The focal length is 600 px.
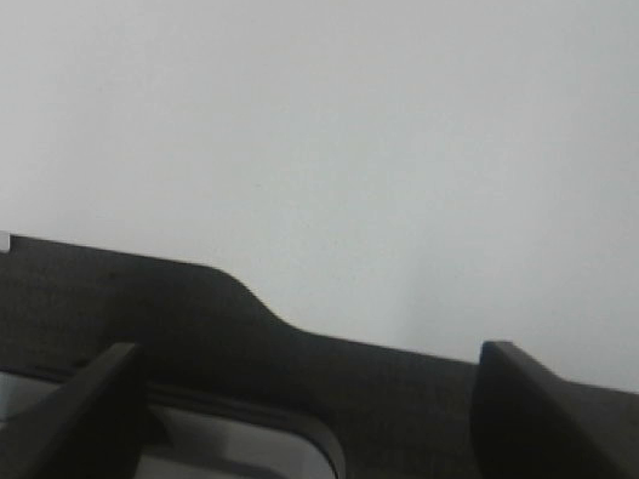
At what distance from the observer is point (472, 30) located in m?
0.318

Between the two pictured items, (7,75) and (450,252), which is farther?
(7,75)

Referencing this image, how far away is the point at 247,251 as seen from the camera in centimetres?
31.6

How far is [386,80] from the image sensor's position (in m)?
0.320

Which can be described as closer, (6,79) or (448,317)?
(448,317)

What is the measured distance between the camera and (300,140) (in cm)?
32.1

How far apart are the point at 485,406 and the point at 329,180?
21.2cm

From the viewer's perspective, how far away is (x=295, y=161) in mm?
320

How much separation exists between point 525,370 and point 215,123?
255 millimetres

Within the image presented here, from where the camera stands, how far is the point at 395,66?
1.051 feet

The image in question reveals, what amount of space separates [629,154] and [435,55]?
10.8 centimetres

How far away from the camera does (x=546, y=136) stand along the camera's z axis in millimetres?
308

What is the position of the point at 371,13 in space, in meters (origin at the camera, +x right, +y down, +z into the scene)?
(0.028, -0.121, 0.325)

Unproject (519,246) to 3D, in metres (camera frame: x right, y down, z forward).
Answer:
(0.099, 0.004, 0.302)

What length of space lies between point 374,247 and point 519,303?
7.5 centimetres

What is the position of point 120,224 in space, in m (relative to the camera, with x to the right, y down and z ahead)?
(-0.107, -0.008, 0.325)

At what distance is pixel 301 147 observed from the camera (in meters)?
0.320

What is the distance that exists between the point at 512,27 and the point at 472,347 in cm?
16.6

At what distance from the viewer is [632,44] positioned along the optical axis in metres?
0.309

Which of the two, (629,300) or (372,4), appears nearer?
(629,300)

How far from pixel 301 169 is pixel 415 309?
93 mm
